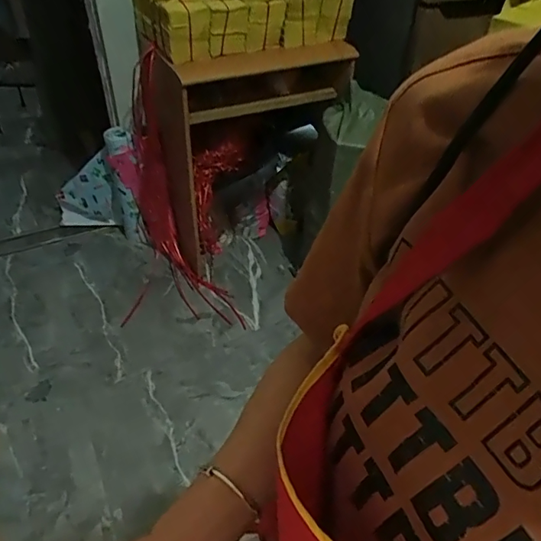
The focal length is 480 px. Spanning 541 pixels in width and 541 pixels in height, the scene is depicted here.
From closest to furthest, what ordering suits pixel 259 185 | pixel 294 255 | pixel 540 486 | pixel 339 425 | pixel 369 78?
pixel 540 486 → pixel 339 425 → pixel 369 78 → pixel 259 185 → pixel 294 255

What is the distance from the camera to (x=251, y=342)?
5.720 feet

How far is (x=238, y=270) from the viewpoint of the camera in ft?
6.679

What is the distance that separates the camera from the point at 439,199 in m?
0.213

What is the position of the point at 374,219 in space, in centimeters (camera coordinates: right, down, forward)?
(5.5, -2.7, 25.5)

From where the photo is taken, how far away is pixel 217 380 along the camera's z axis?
63.73 inches

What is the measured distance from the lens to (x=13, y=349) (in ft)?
5.582

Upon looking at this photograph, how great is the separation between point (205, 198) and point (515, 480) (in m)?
1.722

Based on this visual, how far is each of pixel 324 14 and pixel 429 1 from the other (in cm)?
34.6

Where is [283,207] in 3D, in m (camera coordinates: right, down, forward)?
(0.057, -0.283, 2.139)

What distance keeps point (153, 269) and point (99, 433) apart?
72.0 centimetres

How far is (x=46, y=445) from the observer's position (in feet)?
4.706

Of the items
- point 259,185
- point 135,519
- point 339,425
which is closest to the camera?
point 339,425

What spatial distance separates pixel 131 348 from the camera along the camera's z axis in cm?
171.0

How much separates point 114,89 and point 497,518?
2.224m

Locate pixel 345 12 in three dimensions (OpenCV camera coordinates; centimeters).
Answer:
(25.2, -86.4, 159.8)

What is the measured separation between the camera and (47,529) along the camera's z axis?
1222 mm

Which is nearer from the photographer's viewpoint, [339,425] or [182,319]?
[339,425]

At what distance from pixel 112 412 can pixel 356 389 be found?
4.811 feet

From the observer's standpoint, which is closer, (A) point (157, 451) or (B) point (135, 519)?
(B) point (135, 519)

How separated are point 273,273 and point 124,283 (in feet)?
2.043

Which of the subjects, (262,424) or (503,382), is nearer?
(503,382)

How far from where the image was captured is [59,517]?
1254mm
